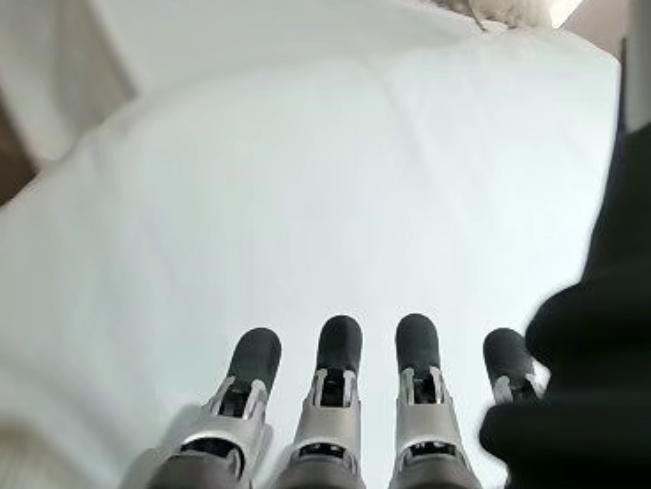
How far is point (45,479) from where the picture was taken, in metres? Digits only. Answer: 0.33
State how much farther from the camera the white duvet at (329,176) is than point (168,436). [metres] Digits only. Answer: 0.11
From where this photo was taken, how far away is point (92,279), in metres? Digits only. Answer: 0.33
